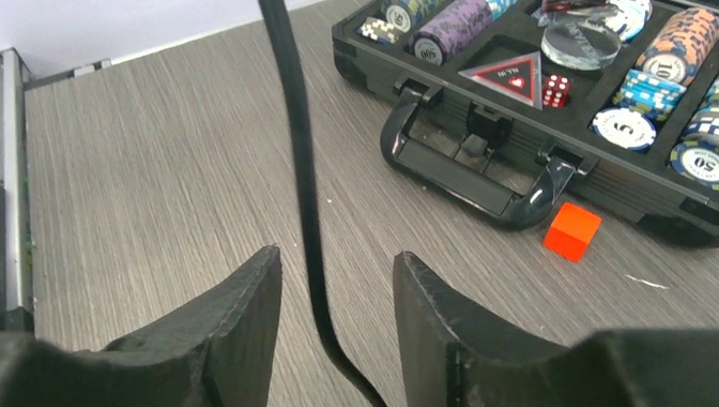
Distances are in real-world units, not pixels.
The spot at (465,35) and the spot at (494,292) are 208 millimeters apart.
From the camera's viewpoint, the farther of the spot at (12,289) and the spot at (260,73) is the spot at (260,73).
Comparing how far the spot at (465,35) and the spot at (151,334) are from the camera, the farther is the spot at (465,35).
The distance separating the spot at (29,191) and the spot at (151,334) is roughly 375 millimeters.
